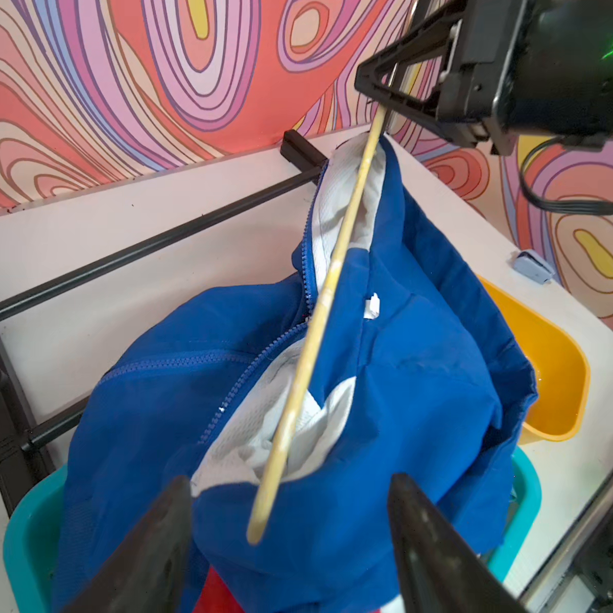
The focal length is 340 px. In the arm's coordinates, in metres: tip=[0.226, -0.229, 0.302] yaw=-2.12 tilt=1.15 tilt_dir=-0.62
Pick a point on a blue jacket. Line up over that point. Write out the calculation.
Blue jacket: pixel (422, 390)
Going straight down, the gripper lands at: (237, 564)
Offset right in the image ~ 0.082 m
Offset up in the image ~ 0.062 m
Image right, in the arm's axes = (cos(yaw), sin(yaw)) = (cos(-2.12), sin(-2.12)) = (-0.522, -0.853)
Image up, in the arm's axes = (-sin(yaw), cos(yaw)) = (0.853, -0.522)
Move = offset right * image right + offset up * image up = 0.082 * (-0.522, -0.853) + 0.062 * (0.853, -0.522) = (0.010, -0.102) m
Target = tip + move = (0.226, -0.229) + (0.010, -0.102) = (0.236, -0.331) m
Length of the move = sqrt(0.010**2 + (-0.102)**2) = 0.102 m
Already lined up (within 0.02 m)? 0.102 >= 0.02, so no
